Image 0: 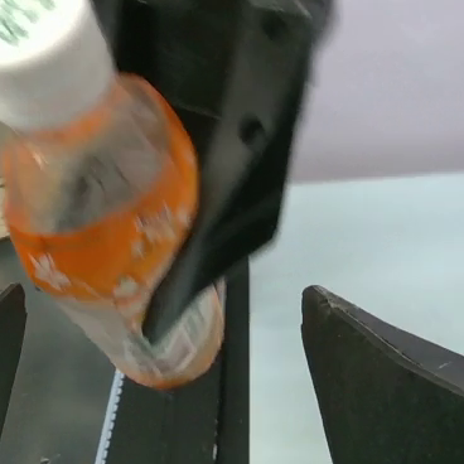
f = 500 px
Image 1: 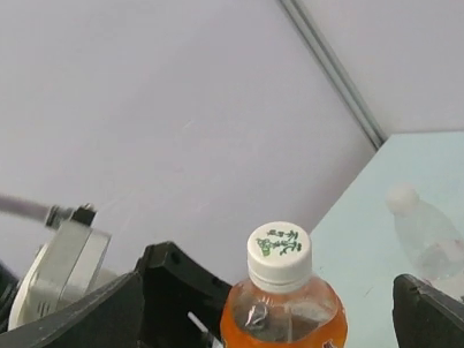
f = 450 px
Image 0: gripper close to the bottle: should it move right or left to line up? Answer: Left.
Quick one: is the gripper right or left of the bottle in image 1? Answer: Left.
